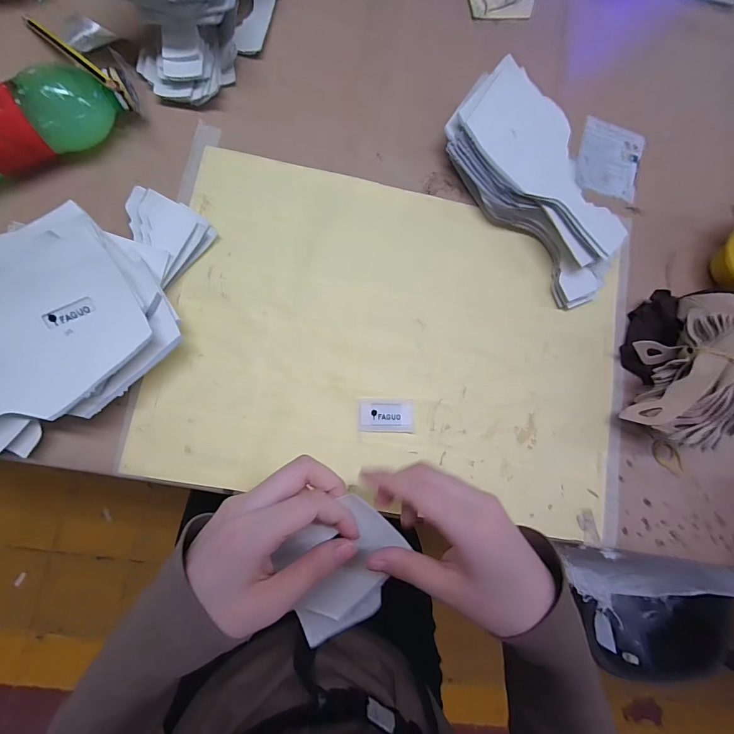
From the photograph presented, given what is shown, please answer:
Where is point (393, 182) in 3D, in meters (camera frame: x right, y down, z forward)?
(0.027, -0.190, 0.376)

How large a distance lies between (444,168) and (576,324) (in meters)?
0.212

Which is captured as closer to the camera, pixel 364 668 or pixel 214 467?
pixel 214 467

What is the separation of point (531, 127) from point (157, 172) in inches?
14.22

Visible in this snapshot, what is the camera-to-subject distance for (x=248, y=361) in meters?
0.336

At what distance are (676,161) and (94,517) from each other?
129.6 centimetres

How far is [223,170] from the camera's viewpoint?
35.9 centimetres

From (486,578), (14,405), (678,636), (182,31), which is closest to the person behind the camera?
(486,578)

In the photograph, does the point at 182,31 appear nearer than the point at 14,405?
No

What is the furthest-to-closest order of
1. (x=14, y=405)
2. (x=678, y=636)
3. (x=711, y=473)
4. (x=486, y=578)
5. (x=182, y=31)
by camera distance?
(x=678, y=636) → (x=711, y=473) → (x=182, y=31) → (x=14, y=405) → (x=486, y=578)

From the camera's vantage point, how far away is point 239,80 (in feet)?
1.207

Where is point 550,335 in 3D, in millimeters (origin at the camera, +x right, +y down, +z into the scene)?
(187, -32, 372)

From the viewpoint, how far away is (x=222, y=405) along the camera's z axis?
1.071 ft

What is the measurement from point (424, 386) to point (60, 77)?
1.334ft

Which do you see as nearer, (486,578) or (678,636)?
(486,578)

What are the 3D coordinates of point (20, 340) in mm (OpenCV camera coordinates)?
(-255, -19, 268)

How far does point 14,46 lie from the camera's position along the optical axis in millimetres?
349

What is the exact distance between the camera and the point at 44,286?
0.874 ft

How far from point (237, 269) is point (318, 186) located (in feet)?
0.391

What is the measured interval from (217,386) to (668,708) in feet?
5.090

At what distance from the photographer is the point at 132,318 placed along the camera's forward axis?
0.932ft

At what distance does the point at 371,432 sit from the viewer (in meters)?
0.339

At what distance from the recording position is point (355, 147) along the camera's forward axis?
0.376 metres
